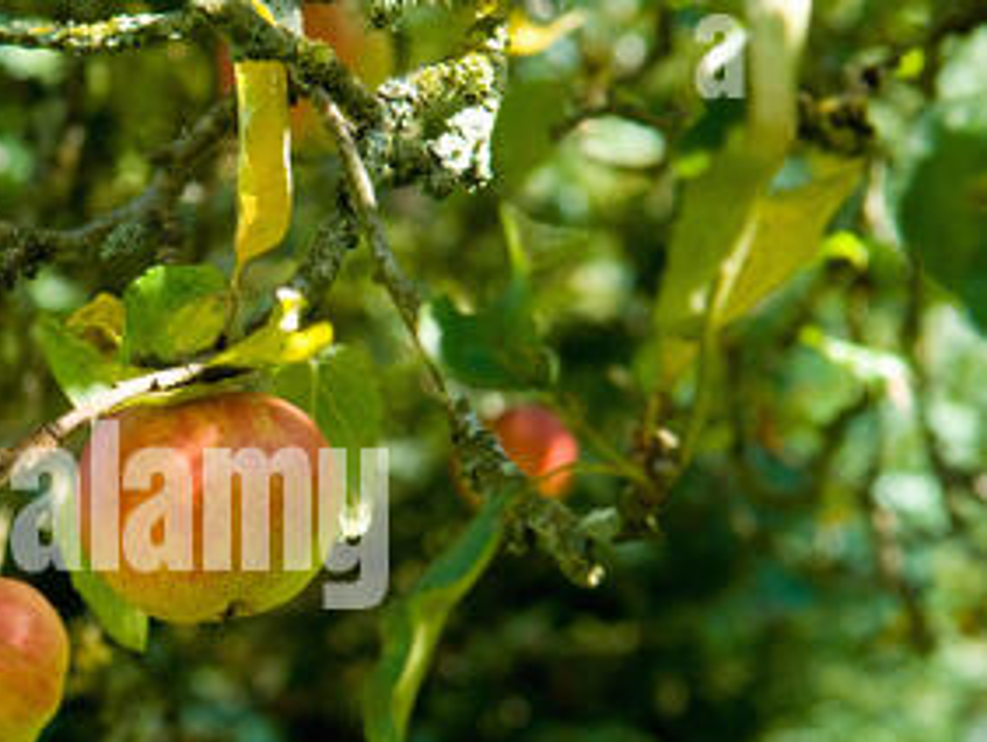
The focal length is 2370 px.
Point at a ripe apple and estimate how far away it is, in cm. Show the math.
Location: (208, 505)
Opposite edges: (82, 516), (341, 495)
Size in the image = √((341 - 82)² + (516 - 495)²) = 260 px
Physical size ≈ 7.5 cm
Depth = focal length × physical size / size in the image = 2370 × 7.5 / 260 = 68.4 cm
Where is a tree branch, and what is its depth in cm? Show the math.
Location: (456, 407)
Opposite edges: (316, 96), (589, 586)
Size in the image = √((589 - 316)² + (586 - 96)²) = 561 px
Physical size ≈ 15.2 cm
Depth = focal length × physical size / size in the image = 2370 × 15.2 / 561 = 64.2 cm
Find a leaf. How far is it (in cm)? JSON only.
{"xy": [421, 638], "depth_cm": 60.8}
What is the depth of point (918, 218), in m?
0.598
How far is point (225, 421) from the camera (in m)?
0.682
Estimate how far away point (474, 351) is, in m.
0.643
